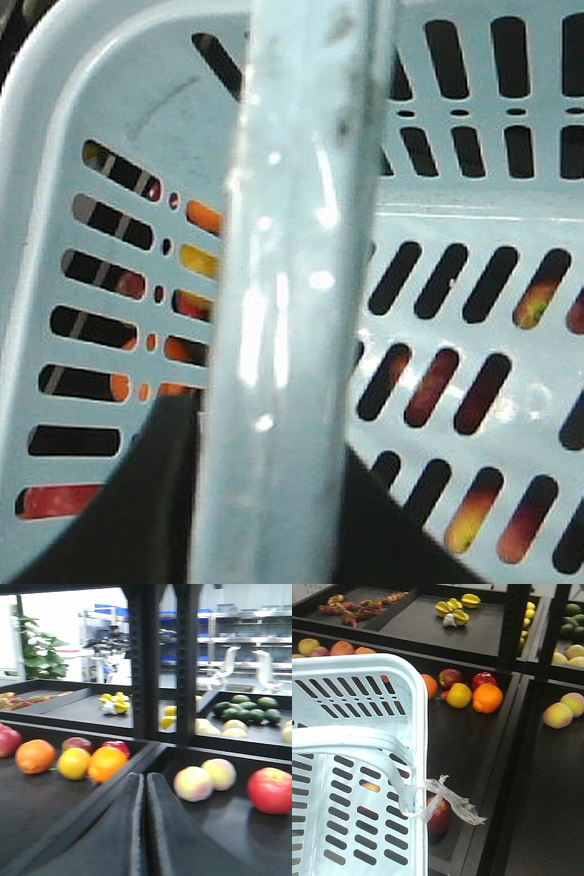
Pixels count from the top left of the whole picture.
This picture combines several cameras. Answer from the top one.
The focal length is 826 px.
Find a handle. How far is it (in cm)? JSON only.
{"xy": [299, 209], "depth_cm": 8.7}
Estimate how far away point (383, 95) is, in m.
0.092
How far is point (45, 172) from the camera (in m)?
0.225
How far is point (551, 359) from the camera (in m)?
0.297
